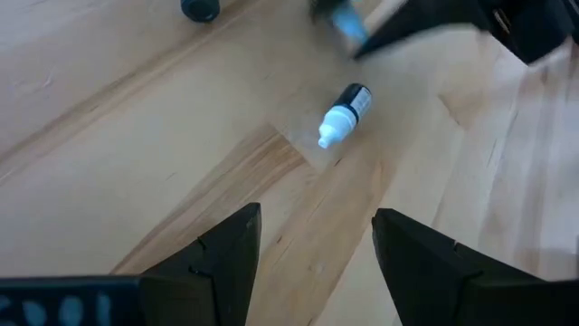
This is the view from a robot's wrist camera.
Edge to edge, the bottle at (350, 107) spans eighteen millimetres.
